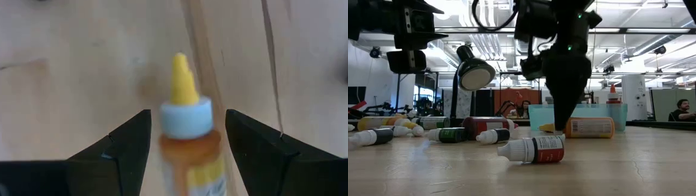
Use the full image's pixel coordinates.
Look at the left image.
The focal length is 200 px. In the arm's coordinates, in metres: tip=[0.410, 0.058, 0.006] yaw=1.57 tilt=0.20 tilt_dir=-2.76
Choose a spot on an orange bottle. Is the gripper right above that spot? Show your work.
Orange bottle: pixel (189, 142)
Going straight down, the gripper lands at: (193, 120)
Gap right in the image ≈ -0.002 m
Gap up in the image ≈ -0.011 m
Image right, in the arm's axes = (cos(yaw), sin(yaw)) = (cos(1.57), sin(1.57)) = (0.001, 1.000)
Image up, in the arm's axes = (-sin(yaw), cos(yaw)) = (-1.000, 0.001)
Move = gap right * image right + gap up * image up = -0.002 * (0.001, 1.000) + (-0.011) * (-1.000, 0.001) = (0.011, -0.002) m
New position = tip + move = (0.410, 0.058) + (0.011, -0.002) = (0.421, 0.056) m
Distance to move = sqrt(0.011^2 + (-0.002)^2) = 0.011 m
Lined up (within 0.02 m)? 0.011 < 0.02, so yes
